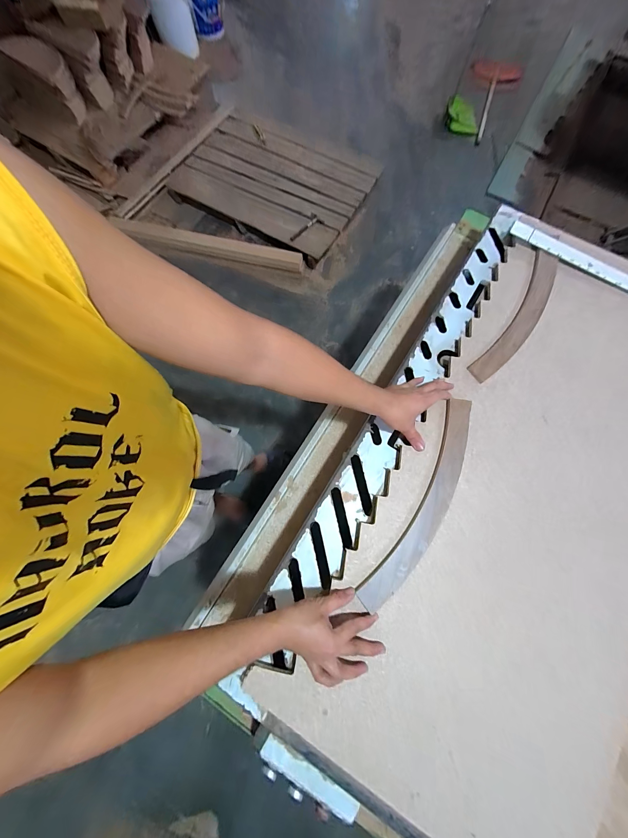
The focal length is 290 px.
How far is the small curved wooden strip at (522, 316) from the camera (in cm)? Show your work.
Endpoints: (553, 256), (479, 383)
True size ≈ 33.6 cm
Size in pixels = √((553 - 479)² + (383 - 256)²) = 147 px
Depth = focal length · true size / size in pixels = 290 · 33.6 / 147 = 66.3 cm
